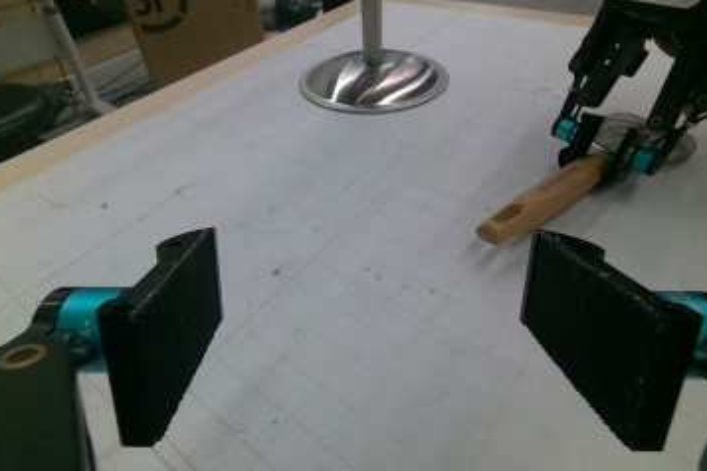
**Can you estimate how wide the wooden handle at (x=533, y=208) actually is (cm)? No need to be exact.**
2 centimetres

